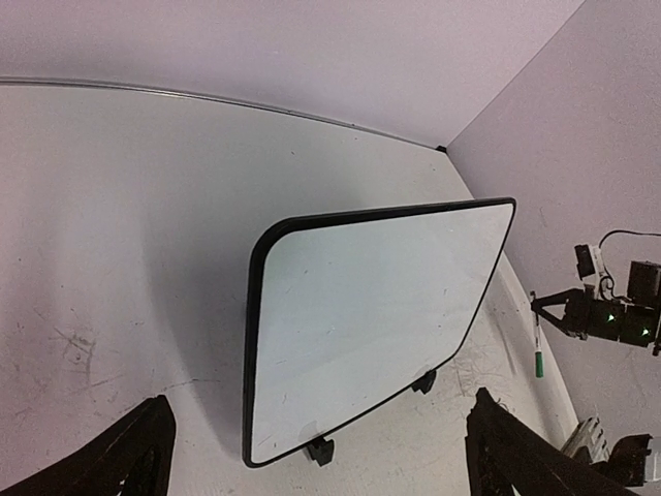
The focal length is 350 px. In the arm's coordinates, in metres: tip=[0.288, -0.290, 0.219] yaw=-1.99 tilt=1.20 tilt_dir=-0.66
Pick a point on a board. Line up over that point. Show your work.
Board: pixel (372, 311)
Where the gripper would land: (186, 451)
Offset right in the picture ≈ 0.082 m
Offset up in the picture ≈ 0.091 m
Picture right, in the arm's axes = (cos(yaw), sin(yaw)) = (cos(-1.99), sin(-1.99)) = (-0.407, -0.913)
Picture up, in the arm's axes = (-sin(yaw), cos(yaw)) = (0.913, -0.407)
Move = offset right * picture right + offset up * picture up = 0.082 * (-0.407, -0.913) + 0.091 * (0.913, -0.407) = (0.050, -0.112) m
Target = tip + move = (0.288, -0.290) + (0.050, -0.112) = (0.338, -0.402) m
Distance to move = sqrt(0.050^2 + (-0.112)^2) = 0.123 m
Lined up to begin with (within 0.02 m)? 0.123 >= 0.02, so no
